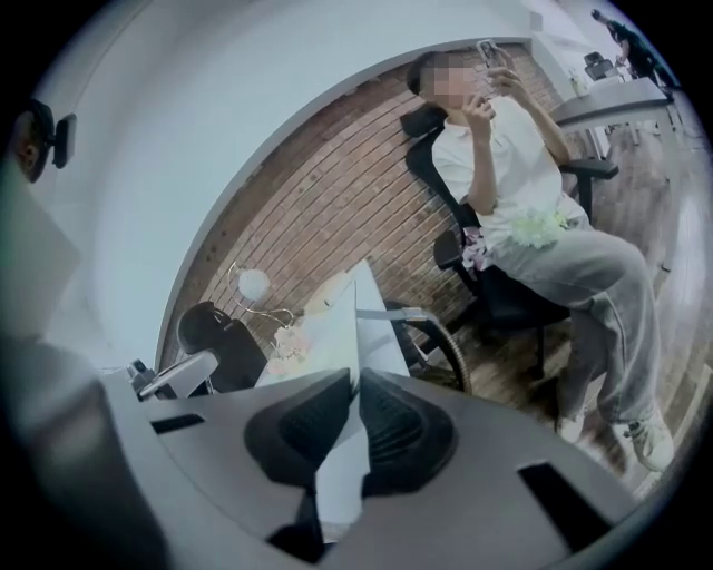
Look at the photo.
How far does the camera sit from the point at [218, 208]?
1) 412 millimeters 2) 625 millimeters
2
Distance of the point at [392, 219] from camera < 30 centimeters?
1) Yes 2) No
2
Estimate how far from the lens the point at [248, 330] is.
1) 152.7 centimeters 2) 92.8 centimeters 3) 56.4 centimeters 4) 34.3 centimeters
2
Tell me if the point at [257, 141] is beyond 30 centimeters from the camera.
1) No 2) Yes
2
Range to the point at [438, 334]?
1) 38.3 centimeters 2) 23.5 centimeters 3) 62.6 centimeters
1
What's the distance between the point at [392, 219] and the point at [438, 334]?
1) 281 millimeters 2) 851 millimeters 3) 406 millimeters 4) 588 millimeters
4
